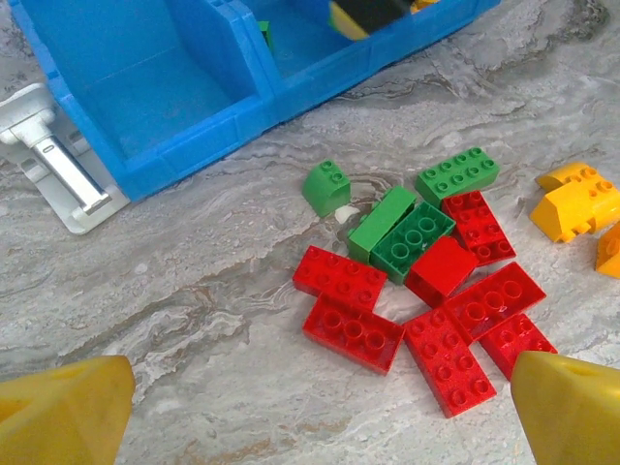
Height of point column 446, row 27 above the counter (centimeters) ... 3.8
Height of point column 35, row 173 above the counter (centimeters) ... 1.8
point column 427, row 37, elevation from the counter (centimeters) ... 3.8
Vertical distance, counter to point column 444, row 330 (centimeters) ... 1.8
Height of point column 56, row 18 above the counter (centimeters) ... 7.9
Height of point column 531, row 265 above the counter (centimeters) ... 0.0
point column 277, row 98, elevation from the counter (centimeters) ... 5.0
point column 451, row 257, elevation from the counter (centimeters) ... 3.1
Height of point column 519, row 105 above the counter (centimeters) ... 0.0
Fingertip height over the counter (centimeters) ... 18.0
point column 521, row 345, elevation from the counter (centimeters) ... 1.8
